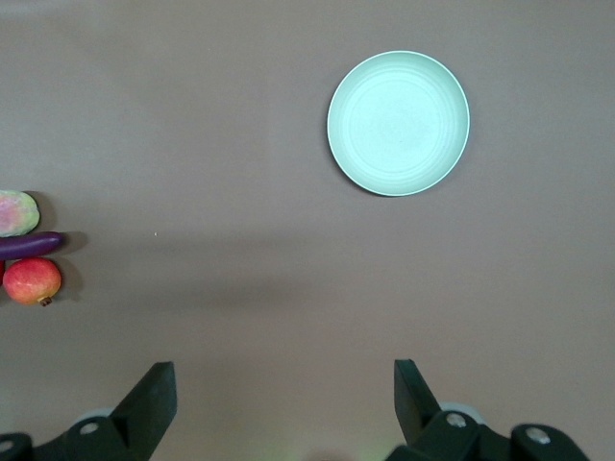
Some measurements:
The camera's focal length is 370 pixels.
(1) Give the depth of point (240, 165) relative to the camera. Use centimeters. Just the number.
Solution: 62.8
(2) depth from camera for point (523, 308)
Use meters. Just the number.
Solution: 0.642
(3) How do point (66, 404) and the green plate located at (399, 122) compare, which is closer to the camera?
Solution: green plate located at (399, 122)
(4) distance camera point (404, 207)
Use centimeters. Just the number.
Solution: 62.6
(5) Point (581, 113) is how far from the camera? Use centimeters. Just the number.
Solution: 59.1
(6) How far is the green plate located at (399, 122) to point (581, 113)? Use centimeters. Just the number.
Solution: 29.2
